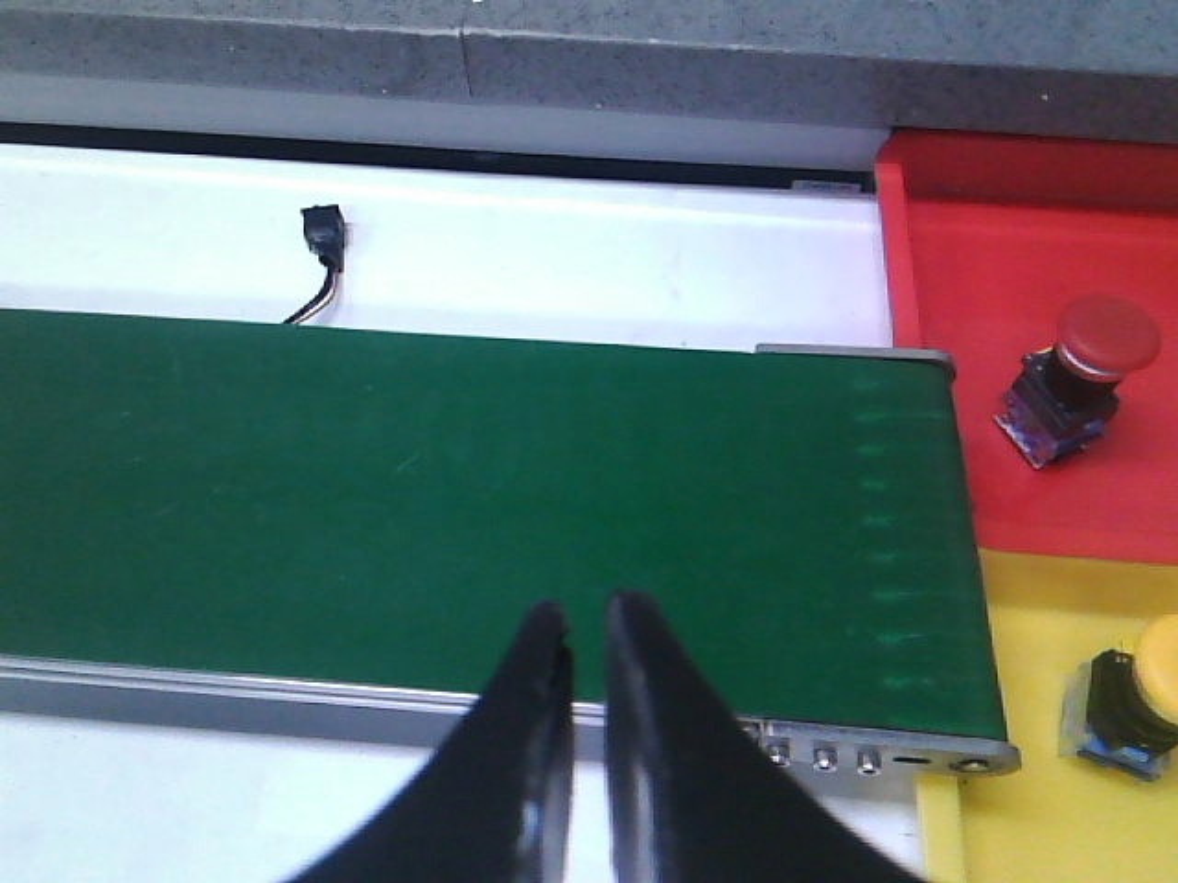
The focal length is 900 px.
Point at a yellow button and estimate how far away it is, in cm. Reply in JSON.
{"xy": [1154, 661], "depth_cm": 28.8}
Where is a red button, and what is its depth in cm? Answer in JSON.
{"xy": [1110, 339], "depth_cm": 35.5}
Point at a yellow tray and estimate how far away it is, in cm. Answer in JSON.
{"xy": [1070, 819], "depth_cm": 32.9}
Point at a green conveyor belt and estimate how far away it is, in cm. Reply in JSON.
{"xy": [324, 504], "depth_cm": 33.3}
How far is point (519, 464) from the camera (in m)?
0.340
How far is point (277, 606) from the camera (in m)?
0.312
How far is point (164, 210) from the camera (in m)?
0.517
